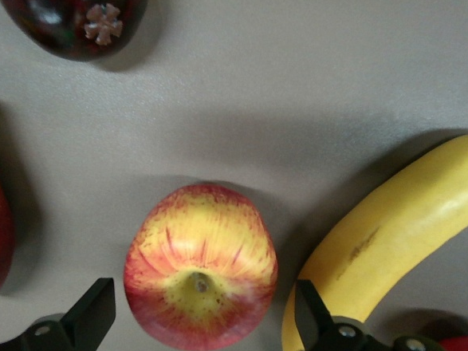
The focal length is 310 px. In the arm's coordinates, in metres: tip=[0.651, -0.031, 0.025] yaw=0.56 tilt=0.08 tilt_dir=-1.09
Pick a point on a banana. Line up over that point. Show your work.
Banana: at (426, 203)
Spot straight below the gripper: (204, 296)
Gap right in the image ≈ 0.108 m
Gap up in the image ≈ 0.050 m
Image right, in the arm's axes = (cos(yaw), sin(yaw)) = (cos(0.56), sin(0.56)) = (0.847, 0.531)
Image up, in the arm's axes = (-sin(yaw), cos(yaw)) = (-0.531, 0.847)
Move = gap right × image right + gap up × image up = 0.108 × (0.847, 0.531) + 0.050 × (-0.531, 0.847) = (0.065, 0.100) m
New position = tip + move = (0.651, -0.031) + (0.065, 0.100) = (0.716, 0.069) m
Distance to move = √(0.065² + 0.100²) = 0.119 m
Lined up already (within 0.02 m)? 0.119 ≥ 0.02, so no
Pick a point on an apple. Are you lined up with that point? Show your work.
Apple: at (201, 267)
Spot straight below the gripper: (204, 296)
Gap right in the image ≈ 0.002 m
Gap up in the image ≈ 0.032 m
Image right, in the arm's axes = (cos(yaw), sin(yaw)) = (cos(0.56), sin(0.56)) = (0.847, 0.531)
Image up, in the arm's axes = (-sin(yaw), cos(yaw)) = (-0.531, 0.847)
Move = gap right × image right + gap up × image up = 0.002 × (0.847, 0.531) + 0.032 × (-0.531, 0.847) = (-0.015, 0.028) m
New position = tip + move = (0.651, -0.031) + (-0.015, 0.028) = (0.636, -0.003) m
Distance to move = √((-0.015)² + 0.028²) = 0.032 m
Lined up (within 0.02 m)? 0.032 ≥ 0.02, so no
